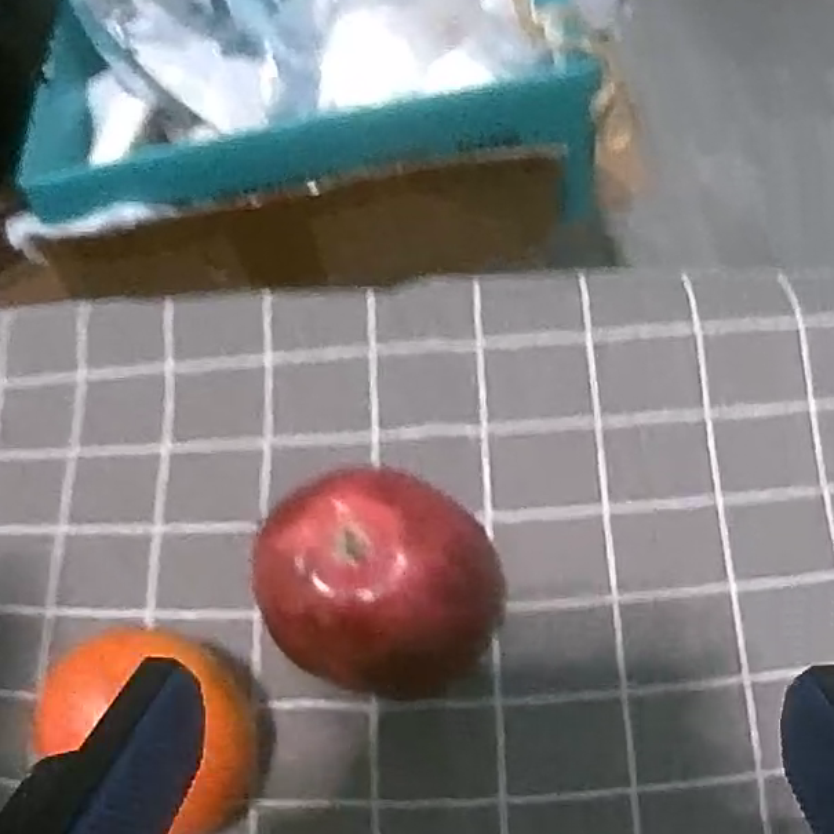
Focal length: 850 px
Prompt: The red apple at (377,583) width?
[A] 4.0cm
[B] 13.0cm
[C] 7.2cm
Response: C

Prompt: From where this photo was taken, how far away is the red apple at (377,583)?
[A] 103.6cm
[B] 22.4cm
[C] 48.2cm
[D] 222.8cm
Response: B

